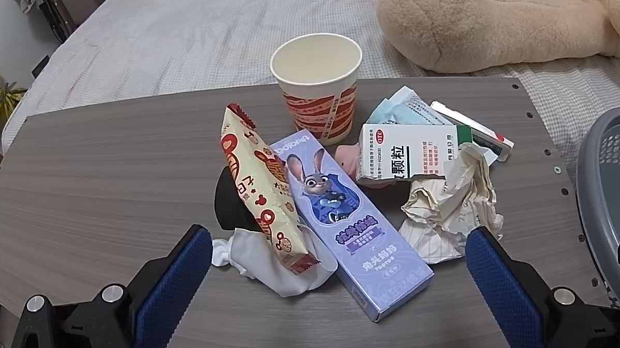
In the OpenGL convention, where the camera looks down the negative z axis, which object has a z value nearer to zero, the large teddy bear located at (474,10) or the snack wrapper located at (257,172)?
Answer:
The snack wrapper
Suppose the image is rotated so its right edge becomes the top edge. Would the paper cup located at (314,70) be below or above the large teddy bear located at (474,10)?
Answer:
Below
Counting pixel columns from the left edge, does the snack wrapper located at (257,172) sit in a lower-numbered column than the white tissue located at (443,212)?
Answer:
Yes
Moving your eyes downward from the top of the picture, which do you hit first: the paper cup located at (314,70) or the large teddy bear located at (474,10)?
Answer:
The large teddy bear
